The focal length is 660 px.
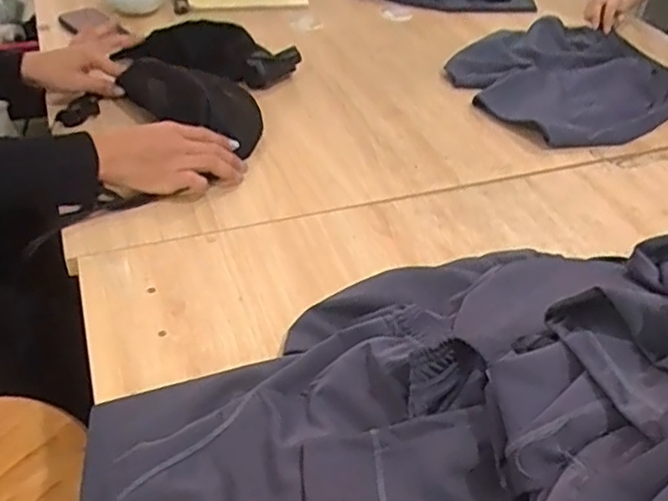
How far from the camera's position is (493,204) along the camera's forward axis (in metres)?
0.85

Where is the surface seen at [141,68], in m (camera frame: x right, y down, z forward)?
(-0.288, -0.272, 0.980)

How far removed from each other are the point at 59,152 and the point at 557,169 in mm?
651

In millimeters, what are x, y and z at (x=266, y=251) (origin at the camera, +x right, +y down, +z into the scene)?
(-79, 2, 769)

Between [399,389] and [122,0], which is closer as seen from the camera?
[399,389]

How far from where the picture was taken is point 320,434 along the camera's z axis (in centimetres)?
54.1

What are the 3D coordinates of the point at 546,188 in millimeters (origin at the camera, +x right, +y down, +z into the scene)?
(287, -83, 888)

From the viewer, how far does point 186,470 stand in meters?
0.48

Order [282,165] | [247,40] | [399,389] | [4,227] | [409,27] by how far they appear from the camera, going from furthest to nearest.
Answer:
[409,27], [247,40], [282,165], [4,227], [399,389]

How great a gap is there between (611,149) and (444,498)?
676 millimetres

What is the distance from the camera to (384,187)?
0.87 m

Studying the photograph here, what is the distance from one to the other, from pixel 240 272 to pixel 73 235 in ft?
0.69

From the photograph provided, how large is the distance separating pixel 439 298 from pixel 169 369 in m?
0.28

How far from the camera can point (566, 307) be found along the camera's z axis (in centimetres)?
49.6

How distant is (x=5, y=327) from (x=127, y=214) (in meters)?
0.24

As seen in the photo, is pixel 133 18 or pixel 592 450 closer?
pixel 592 450

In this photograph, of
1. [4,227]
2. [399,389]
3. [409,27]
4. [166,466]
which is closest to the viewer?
[166,466]

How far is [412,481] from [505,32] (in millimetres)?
962

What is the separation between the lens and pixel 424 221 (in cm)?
82.8

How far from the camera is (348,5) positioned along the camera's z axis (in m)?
1.33

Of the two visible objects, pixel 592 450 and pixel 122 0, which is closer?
pixel 592 450

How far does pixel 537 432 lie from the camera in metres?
0.44

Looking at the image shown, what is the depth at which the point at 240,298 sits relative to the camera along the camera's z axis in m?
0.70
